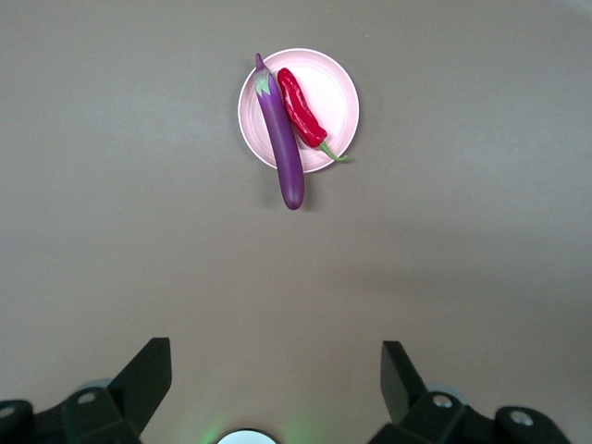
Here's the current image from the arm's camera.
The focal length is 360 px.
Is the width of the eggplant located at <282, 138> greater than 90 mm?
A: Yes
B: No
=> B
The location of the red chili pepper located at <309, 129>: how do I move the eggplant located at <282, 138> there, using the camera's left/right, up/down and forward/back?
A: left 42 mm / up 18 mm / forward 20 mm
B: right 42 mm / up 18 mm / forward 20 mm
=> B
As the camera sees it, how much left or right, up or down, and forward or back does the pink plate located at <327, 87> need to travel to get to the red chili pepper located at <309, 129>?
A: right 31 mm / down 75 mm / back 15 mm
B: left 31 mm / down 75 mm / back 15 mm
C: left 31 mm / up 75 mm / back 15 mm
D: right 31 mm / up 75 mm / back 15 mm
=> B
